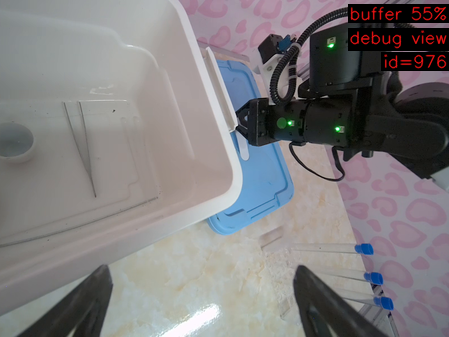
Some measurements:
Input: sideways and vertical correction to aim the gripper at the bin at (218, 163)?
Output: Right 20 millimeters, up 2 millimeters
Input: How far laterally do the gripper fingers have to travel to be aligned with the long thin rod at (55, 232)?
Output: Left 183 millimeters
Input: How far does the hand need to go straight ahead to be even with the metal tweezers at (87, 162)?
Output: About 193 millimeters
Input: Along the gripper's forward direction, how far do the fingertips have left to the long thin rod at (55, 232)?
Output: About 121 millimeters
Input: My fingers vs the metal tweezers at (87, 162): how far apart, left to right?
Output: Left 164 millimeters
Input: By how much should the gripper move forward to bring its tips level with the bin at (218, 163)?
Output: About 119 millimeters
